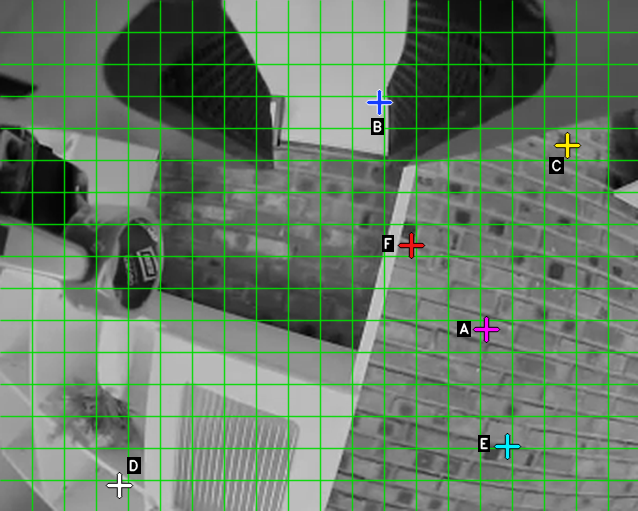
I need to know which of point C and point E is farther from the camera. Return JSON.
{"result": "point C"}
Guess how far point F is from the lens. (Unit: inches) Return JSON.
{"result_in": 25.9}
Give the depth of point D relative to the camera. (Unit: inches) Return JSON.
{"result_in": 23.3}
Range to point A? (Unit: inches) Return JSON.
{"result_in": 23.2}
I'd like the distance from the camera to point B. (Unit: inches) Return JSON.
{"result_in": 24.2}
